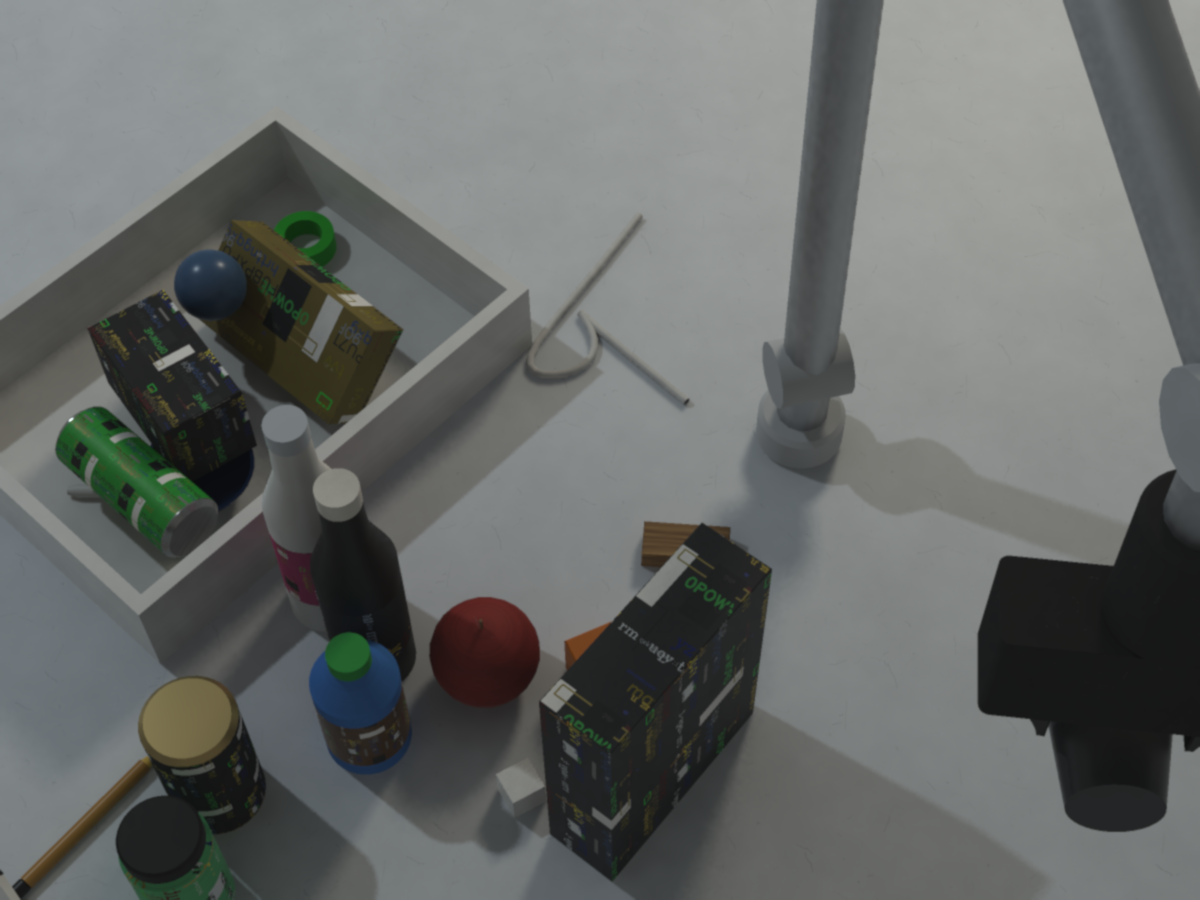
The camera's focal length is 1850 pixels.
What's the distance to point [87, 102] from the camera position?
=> ~1.70 m
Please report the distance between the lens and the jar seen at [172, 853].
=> ~1.17 m
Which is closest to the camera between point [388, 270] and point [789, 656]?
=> point [789, 656]
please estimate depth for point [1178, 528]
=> ~0.80 m
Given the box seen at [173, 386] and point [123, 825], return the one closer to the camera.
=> point [123, 825]
